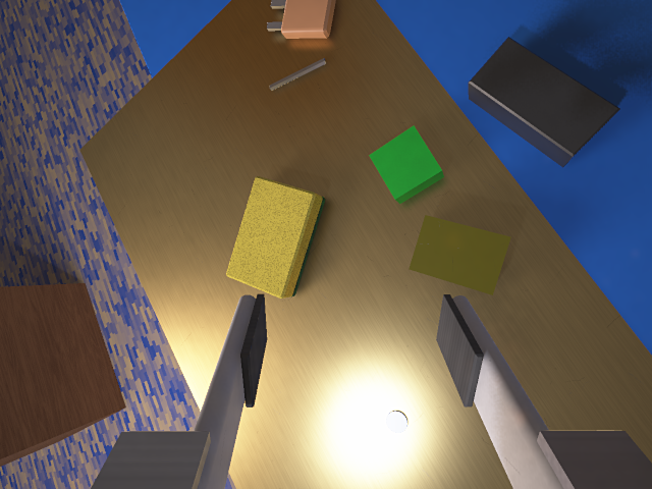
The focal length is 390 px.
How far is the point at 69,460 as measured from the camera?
1.496 m

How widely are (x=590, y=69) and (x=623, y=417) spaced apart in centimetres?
25.4

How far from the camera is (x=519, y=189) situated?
0.306 meters

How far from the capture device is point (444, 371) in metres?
0.319

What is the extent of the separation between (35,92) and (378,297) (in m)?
1.982

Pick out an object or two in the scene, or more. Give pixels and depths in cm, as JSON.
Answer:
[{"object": "sponge", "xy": [275, 237], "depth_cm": 34.8}, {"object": "block", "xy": [459, 254], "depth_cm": 28.1}, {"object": "charger", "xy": [304, 18], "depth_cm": 36.4}]

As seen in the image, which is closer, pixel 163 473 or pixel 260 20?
pixel 163 473

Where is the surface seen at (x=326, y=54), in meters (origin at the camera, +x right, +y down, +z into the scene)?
(0.000, -0.179, 0.370)

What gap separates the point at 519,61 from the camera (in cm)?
28.1

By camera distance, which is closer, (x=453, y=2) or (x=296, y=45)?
(x=453, y=2)

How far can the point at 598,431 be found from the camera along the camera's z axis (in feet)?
0.230

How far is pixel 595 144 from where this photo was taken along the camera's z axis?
0.953 ft

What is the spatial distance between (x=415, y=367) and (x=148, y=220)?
319 millimetres

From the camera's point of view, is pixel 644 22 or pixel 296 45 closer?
pixel 644 22

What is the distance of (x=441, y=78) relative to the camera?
0.332 meters

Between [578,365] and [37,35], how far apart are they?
7.330 ft

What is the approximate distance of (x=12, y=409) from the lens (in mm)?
1110

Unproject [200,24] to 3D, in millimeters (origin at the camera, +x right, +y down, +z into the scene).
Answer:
(-136, -238, 424)
